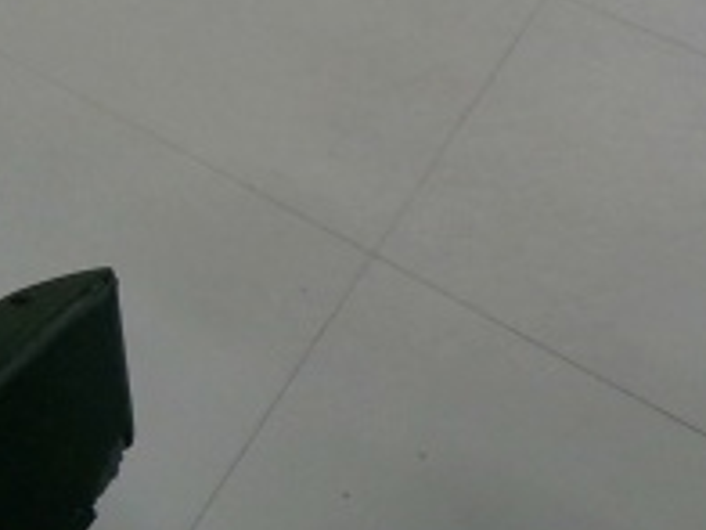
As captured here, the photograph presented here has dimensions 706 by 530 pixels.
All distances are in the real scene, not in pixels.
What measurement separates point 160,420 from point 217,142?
0.241 ft

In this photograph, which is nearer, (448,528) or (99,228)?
(448,528)

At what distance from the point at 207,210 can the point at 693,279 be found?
4.76 inches

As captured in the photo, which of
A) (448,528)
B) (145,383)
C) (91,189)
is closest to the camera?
(448,528)

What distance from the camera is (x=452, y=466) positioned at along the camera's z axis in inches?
6.71

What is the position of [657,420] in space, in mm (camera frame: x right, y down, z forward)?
(68, 34, 168)

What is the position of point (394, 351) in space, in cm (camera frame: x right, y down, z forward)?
(1.0, 2.0, 18.2)

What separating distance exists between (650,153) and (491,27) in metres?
0.06

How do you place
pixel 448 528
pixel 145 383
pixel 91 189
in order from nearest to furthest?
1. pixel 448 528
2. pixel 145 383
3. pixel 91 189

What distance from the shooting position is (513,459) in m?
0.17

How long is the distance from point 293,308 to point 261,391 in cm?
2.1

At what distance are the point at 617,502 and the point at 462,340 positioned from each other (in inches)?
1.92

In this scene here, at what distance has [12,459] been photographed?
2.80 inches

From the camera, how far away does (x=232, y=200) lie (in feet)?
0.67

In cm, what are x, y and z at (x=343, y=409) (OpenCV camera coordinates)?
(-0.2, 3.3, 17.9)

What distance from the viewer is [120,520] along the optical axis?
0.581 ft

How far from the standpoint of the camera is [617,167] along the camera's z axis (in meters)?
0.19

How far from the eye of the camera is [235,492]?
17.6 cm

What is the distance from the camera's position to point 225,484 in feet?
0.58

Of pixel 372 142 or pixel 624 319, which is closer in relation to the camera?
pixel 624 319

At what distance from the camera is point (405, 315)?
7.28 inches

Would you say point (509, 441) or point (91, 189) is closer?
point (509, 441)

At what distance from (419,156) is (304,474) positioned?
83mm
